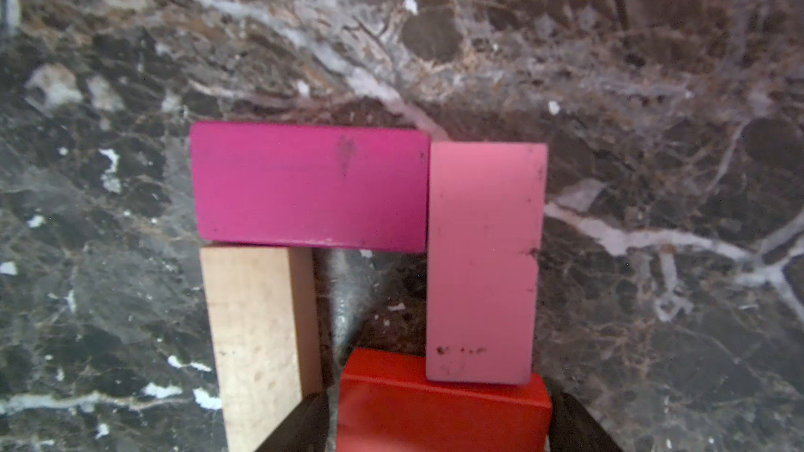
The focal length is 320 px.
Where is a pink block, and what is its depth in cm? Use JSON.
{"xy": [487, 180], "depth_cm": 7.8}
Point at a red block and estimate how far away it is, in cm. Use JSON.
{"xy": [418, 428], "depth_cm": 9.0}
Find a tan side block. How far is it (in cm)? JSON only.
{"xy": [259, 282], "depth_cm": 8.5}
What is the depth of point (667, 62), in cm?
8.5
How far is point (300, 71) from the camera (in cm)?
8.9
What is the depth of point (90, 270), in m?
0.103
